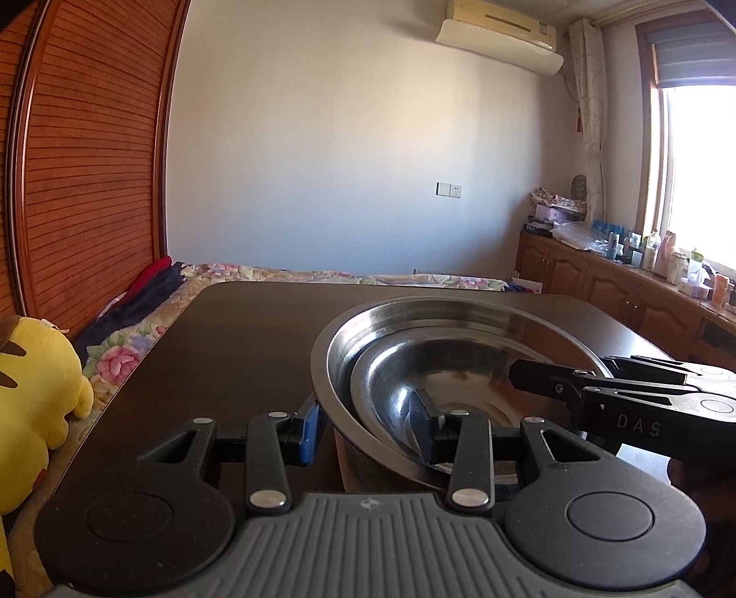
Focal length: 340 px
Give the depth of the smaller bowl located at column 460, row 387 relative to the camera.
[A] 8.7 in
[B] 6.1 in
A
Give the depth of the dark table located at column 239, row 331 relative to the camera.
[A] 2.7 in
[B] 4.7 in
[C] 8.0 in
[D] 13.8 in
D
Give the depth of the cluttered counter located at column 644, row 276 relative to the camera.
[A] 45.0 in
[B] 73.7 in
A
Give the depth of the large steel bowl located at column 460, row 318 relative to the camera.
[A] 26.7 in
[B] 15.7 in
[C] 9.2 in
C
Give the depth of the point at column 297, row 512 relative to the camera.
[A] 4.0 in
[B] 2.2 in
B
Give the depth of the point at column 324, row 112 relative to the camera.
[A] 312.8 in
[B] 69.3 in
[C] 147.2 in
B
